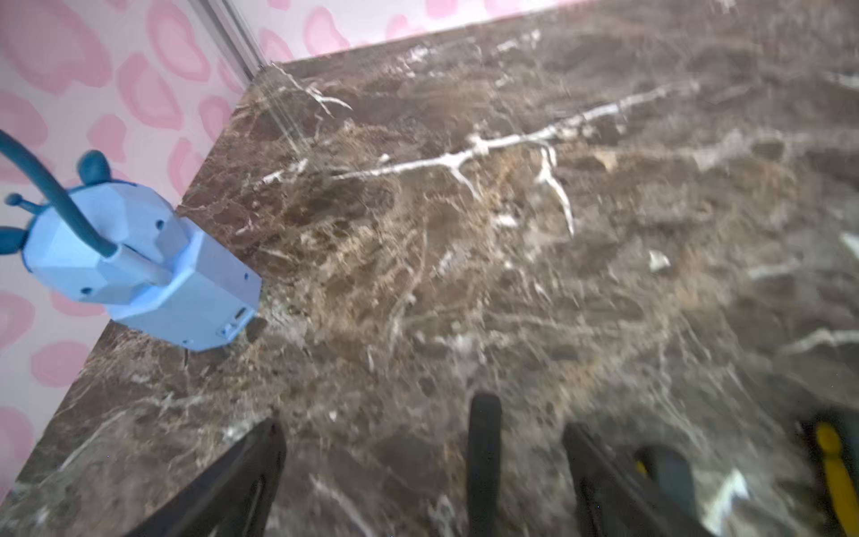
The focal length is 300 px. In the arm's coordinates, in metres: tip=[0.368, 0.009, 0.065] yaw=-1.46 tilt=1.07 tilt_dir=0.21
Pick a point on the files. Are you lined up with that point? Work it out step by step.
Files: at (484, 445)
Spot straight below the gripper: (441, 451)
Gap right in the image ≈ 0.020 m
Gap up in the image ≈ 0.002 m
Image right, in the arm's axes = (cos(yaw), sin(yaw)) = (cos(-1.46), sin(-1.46)) = (0.111, -0.994)
Image up, in the arm's axes = (-sin(yaw), cos(yaw)) = (0.994, 0.111)
Move = gap right × image right + gap up × image up = 0.020 × (0.111, -0.994) + 0.002 × (0.994, 0.111) = (0.004, -0.020) m
Target = tip + move = (0.368, 0.009) + (0.004, -0.020) = (0.372, -0.011) m
Distance to move = √(0.004² + (-0.020)²) = 0.02040 m
Lined up (within 0.02 m)? 0.02040 ≥ 0.02, so no
